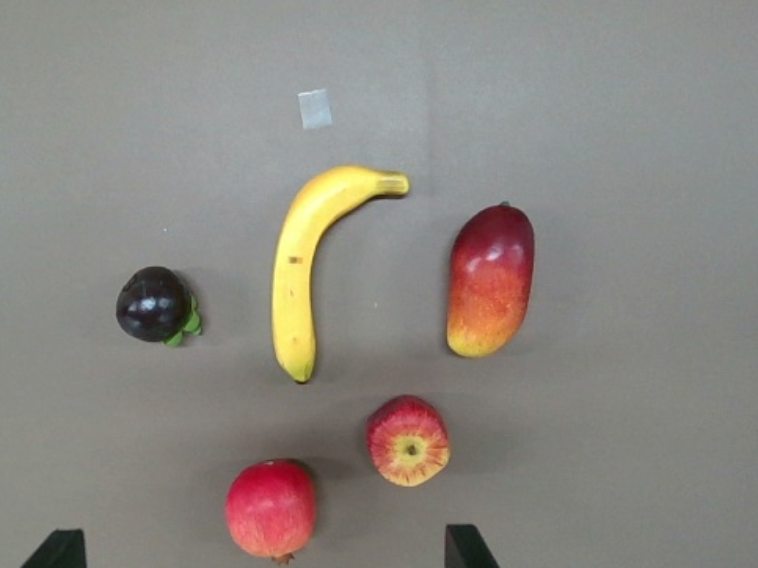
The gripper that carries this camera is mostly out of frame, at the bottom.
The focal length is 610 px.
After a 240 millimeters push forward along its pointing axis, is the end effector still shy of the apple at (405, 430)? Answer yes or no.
Yes
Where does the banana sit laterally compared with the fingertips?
37 millimeters to the right
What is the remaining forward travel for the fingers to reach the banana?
Around 326 millimeters
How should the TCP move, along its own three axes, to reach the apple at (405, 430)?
86 millimeters to the right, 58 millimeters down, 308 millimeters forward
